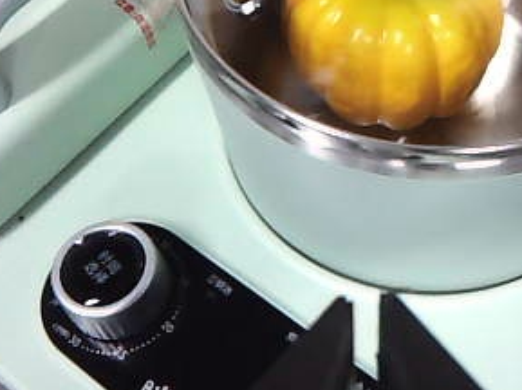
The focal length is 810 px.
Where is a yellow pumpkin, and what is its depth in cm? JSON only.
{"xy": [394, 29], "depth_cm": 27.3}
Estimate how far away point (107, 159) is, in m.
0.30
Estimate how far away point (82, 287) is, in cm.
25.3
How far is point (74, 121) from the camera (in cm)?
29.0
